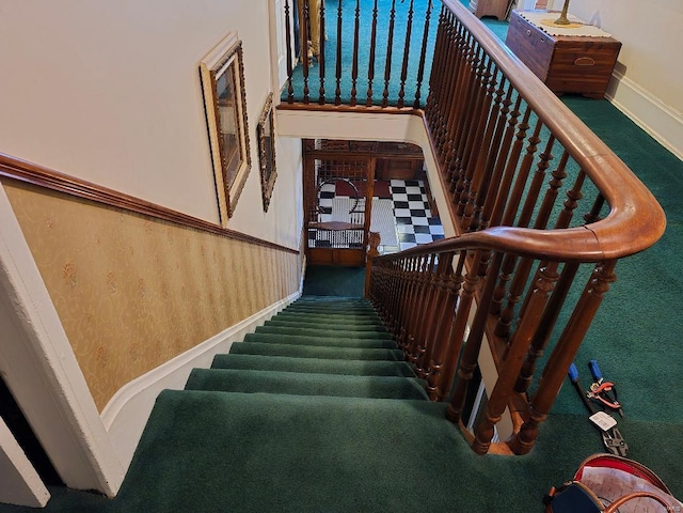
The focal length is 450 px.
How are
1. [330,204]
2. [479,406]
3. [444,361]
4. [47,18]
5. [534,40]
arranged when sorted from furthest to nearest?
[330,204] → [534,40] → [479,406] → [444,361] → [47,18]

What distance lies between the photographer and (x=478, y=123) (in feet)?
7.63

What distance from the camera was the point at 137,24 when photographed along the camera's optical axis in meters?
1.39

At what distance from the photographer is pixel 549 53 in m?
3.68

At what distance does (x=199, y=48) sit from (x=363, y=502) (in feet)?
6.21

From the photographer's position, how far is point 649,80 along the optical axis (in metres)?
3.34

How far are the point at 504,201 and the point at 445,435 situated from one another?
1029 mm

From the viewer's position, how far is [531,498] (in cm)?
116

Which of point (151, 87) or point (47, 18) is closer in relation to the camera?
point (47, 18)

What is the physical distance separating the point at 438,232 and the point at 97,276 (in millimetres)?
7690

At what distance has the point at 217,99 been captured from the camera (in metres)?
2.15

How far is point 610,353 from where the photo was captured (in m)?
1.73

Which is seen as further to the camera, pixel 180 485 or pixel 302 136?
pixel 302 136

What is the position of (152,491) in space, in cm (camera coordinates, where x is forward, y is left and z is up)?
(121, 51, -63)

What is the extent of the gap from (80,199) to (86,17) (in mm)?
460

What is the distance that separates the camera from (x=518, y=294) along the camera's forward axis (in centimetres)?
159

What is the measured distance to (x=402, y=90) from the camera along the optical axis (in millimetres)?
3900

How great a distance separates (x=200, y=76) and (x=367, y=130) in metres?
2.34

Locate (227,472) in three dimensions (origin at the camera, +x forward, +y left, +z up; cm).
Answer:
(126, 31, -60)

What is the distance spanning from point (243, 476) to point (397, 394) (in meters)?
0.69

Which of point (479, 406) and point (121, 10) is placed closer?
point (121, 10)

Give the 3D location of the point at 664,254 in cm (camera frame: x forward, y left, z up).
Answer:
(225, -160, 1)

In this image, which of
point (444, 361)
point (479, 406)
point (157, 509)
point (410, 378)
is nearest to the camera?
point (157, 509)
